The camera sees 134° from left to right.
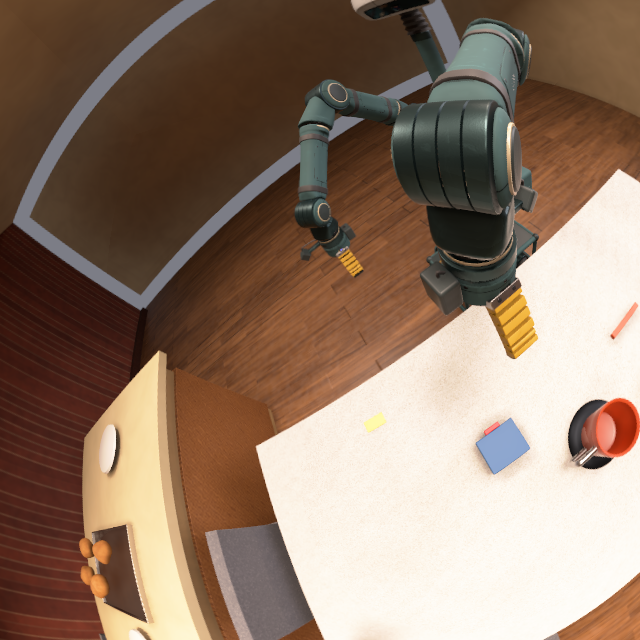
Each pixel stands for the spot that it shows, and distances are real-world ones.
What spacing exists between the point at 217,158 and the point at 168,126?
1.104 metres

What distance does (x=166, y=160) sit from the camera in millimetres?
3678

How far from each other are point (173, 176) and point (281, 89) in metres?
2.430

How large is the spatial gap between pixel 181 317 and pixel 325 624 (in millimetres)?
3645

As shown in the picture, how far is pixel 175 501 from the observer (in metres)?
0.817

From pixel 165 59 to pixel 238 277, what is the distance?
3.977 metres

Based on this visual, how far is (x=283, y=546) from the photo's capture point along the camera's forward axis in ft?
2.345

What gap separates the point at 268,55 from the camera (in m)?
2.957

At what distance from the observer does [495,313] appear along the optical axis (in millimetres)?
212

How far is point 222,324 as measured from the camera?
274.4 cm

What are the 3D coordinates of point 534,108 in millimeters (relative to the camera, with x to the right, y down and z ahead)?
(2535, -2500, 1817)

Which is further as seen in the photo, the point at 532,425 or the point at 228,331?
the point at 228,331

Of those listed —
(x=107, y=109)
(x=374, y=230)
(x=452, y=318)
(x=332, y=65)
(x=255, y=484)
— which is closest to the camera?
(x=255, y=484)

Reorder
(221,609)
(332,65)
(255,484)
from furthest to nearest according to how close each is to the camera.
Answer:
(332,65) → (255,484) → (221,609)

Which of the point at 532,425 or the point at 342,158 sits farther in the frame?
the point at 342,158

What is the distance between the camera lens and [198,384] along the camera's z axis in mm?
1388

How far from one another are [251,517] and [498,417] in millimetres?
1158

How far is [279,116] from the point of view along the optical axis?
3845 mm

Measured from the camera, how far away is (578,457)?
0.346 m

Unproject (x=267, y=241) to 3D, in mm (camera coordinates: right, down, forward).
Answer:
(-609, -910, 3051)

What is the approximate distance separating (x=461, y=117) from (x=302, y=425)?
85.5 centimetres

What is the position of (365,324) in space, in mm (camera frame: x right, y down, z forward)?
(304, 30, 1817)
